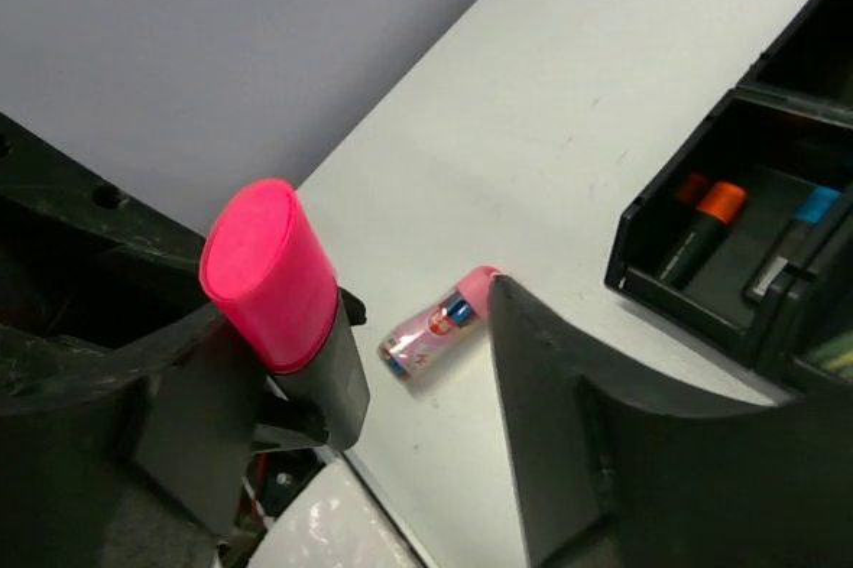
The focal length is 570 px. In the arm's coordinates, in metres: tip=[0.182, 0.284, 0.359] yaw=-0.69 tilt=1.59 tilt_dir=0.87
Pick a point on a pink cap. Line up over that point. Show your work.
Pink cap: pixel (266, 270)
Spot straight below the gripper: (652, 544)
Error right in the image ≈ 0.008 m, after correcting for the viewing angle (in raw pixels, the point is left of the landing spot)
Error up in the image ≈ -0.028 m, after correcting for the viewing angle (in raw pixels, the point is above the landing spot)
Image right, in the arm's axes = (cos(yaw), sin(yaw)) = (cos(-0.69), sin(-0.69)) = (0.771, -0.637)
Image up, in the arm's axes = (-sin(yaw), cos(yaw)) = (0.637, 0.771)
Move = error right · image right + error up · image up = 0.008 · (0.771, -0.637) + (-0.028) · (0.637, 0.771) = (-0.012, -0.027) m
New position = tip + move = (0.182, 0.284) + (-0.012, -0.027) = (0.170, 0.257) m
Length of the move = √((-0.012)² + (-0.027)²) = 0.030 m
Lined up before the move (within 0.02 m)? 0.030 ≥ 0.02, so no
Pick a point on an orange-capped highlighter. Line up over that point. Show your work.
Orange-capped highlighter: pixel (719, 207)
Spot straight below the gripper: (652, 544)
Error right in the image ≈ 0.119 m
Error up in the image ≈ 0.224 m
Image right, in the arm's axes = (cos(yaw), sin(yaw)) = (cos(-0.69), sin(-0.69)) = (0.771, -0.637)
Image up, in the arm's axes = (-sin(yaw), cos(yaw)) = (0.637, 0.771)
Move = error right · image right + error up · image up = 0.119 · (0.771, -0.637) + 0.224 · (0.637, 0.771) = (0.234, 0.097) m
New position = tip + move = (0.182, 0.284) + (0.234, 0.097) = (0.416, 0.381) m
Length of the move = √(0.234² + 0.097²) = 0.253 m
Lined up before the move (within 0.02 m)? 0.253 ≥ 0.02, so no
